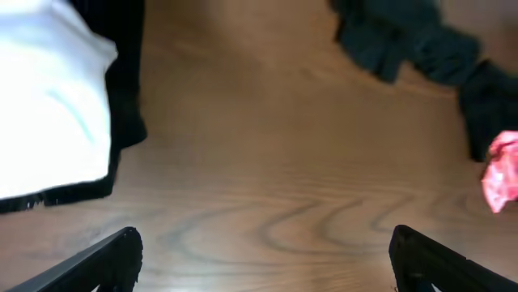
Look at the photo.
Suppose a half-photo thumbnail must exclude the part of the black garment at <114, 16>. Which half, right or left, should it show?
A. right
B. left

A

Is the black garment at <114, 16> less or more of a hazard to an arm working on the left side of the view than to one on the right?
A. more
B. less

A

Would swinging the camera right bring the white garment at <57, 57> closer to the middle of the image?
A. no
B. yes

A

